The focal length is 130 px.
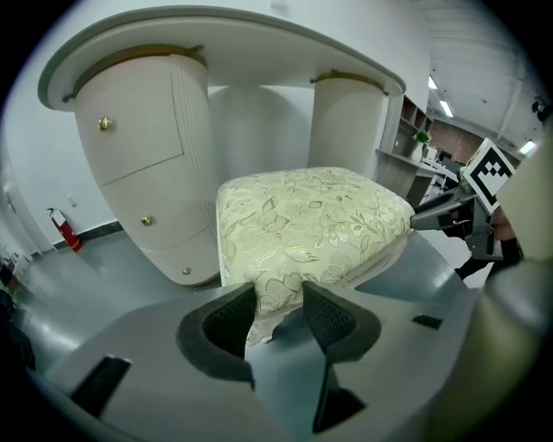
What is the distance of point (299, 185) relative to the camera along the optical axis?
202 mm

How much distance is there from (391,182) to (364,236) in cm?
127.1

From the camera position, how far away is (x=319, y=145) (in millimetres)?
543

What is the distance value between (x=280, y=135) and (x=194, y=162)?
0.69 metres

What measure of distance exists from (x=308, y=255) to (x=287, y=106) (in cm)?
99.3

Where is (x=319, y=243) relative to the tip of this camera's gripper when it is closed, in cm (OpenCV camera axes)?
(3.5, -2.8, 2.3)

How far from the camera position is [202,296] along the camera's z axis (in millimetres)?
74

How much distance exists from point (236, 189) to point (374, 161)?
1.45 metres

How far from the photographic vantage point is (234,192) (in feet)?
0.60

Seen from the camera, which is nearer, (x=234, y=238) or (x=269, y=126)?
(x=234, y=238)

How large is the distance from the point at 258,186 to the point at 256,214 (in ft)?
0.20

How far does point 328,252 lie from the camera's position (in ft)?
0.42

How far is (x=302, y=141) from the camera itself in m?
0.58

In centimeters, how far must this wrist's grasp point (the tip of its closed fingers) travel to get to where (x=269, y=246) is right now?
3.7

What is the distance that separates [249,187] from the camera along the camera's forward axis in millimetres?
189

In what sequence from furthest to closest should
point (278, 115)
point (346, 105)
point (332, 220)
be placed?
point (278, 115) > point (346, 105) > point (332, 220)

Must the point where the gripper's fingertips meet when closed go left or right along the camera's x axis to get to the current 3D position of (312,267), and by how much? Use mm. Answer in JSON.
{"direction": "right", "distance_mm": 25}

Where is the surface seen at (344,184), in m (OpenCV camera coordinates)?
(0.122, -0.066, 0.222)

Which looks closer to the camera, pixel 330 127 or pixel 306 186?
pixel 306 186

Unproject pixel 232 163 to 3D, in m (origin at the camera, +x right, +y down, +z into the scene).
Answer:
(-0.321, -0.399, 0.856)

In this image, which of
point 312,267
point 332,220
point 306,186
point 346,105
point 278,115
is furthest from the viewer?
point 278,115

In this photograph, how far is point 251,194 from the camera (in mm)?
175

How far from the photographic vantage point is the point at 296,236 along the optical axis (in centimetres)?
13.6

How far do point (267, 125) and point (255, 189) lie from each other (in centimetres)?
82.6

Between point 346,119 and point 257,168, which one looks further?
point 257,168

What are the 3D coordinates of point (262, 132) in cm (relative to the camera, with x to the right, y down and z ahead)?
(-10.8, -59.2, 78.3)
